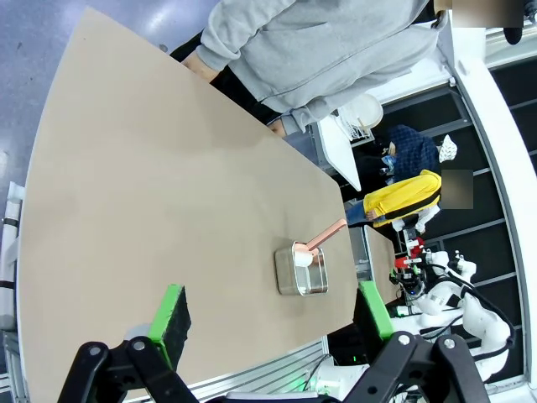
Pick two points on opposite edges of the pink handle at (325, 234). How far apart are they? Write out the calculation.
True span: about 11.2 cm
Opposite edges: (307, 248), (345, 220)
Span in pixels = sqrt((345 - 307)^2 + (248 - 220)^2) = 47 px
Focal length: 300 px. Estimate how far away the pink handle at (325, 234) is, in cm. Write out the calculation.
Depth = focal length * true span / span in pixels = 300 * 11.2 / 47 = 71.5 cm
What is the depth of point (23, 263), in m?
0.24
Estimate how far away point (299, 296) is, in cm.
73.7
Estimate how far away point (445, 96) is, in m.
4.27
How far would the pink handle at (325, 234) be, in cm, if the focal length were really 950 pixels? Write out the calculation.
Depth = focal length * true span / span in pixels = 950 * 11.2 / 47 = 226.4 cm
